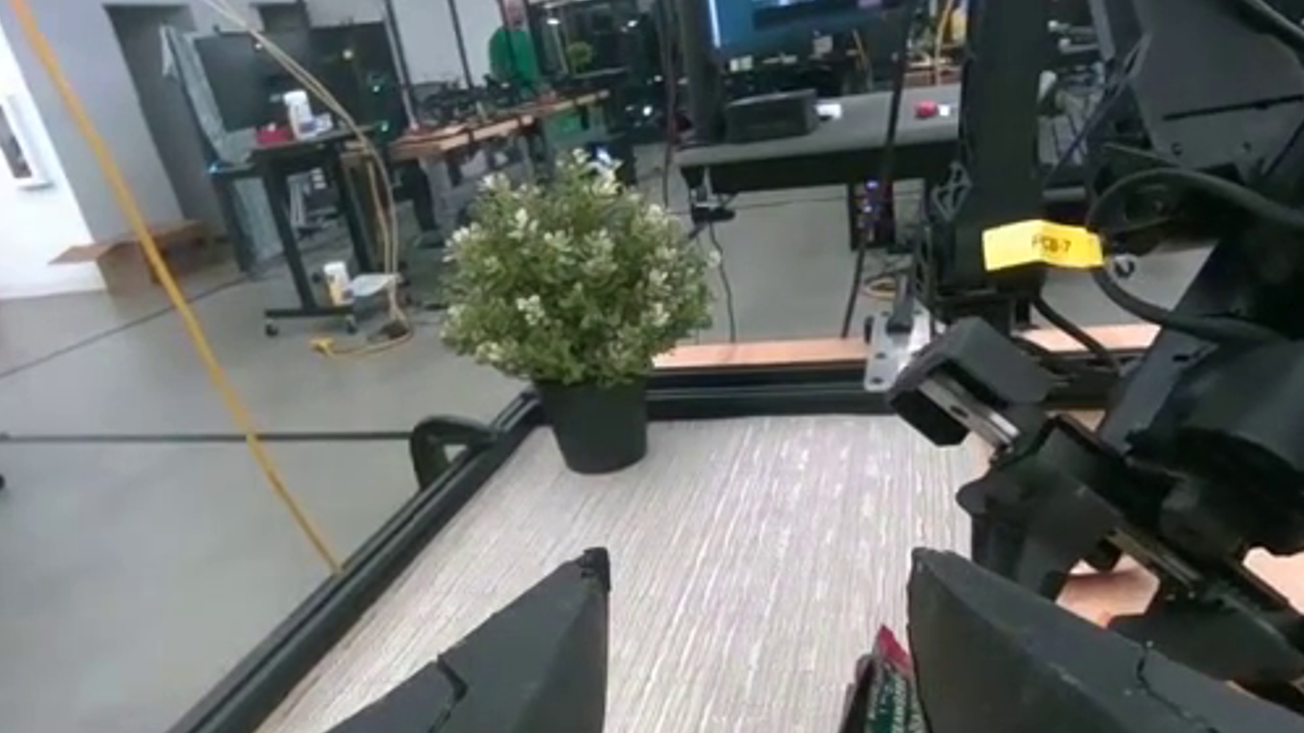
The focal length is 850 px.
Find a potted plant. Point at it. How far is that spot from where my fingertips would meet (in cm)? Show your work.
Where the fingertips would meet: pixel (750, 574), depth: about 11.0 cm
Potted plant: pixel (574, 286), depth: about 53.1 cm
Ahead = object depth - fingertip depth = 53.1 - 11.0 = 42.1 cm
Right of the fingertips: about -7.1 cm
Down from the fingertips: about -10.7 cm
Total distance = sqrt(ahead^2 + right^2 + down^2) = sqrt(42.1^2 + (-7.1)^2 + (-10.7)^2) = 44.0 cm
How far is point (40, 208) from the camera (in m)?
5.38
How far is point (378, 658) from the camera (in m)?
0.46
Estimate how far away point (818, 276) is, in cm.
364.5
